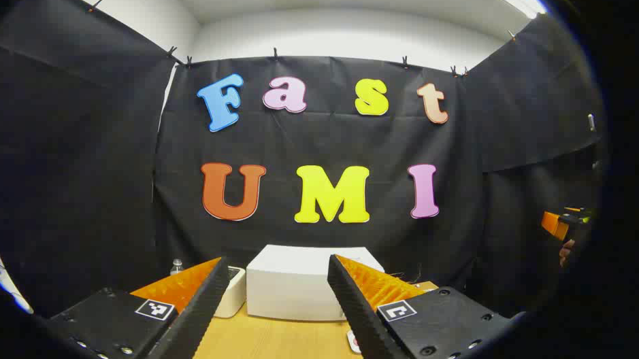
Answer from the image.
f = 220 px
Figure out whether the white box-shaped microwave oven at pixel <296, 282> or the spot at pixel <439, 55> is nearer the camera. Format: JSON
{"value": "white box-shaped microwave oven at pixel <296, 282>"}
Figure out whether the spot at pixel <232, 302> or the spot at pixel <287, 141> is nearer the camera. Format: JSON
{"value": "spot at pixel <232, 302>"}
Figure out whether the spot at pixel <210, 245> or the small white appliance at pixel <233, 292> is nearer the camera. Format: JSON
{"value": "small white appliance at pixel <233, 292>"}
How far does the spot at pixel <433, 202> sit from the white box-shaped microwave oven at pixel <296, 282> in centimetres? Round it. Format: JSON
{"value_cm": 75}
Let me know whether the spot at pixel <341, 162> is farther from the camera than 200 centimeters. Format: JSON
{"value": false}
